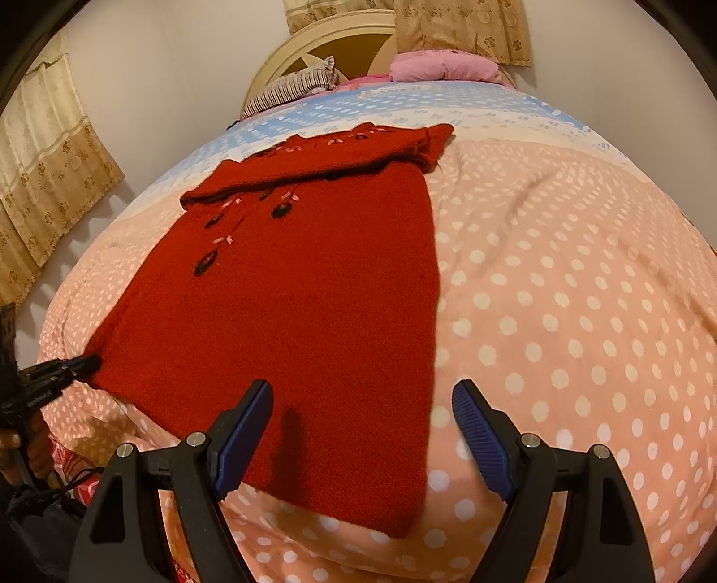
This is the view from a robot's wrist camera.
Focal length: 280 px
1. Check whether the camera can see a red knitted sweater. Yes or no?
Yes.
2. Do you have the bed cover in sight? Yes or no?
Yes.
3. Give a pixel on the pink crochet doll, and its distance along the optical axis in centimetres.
Not found.
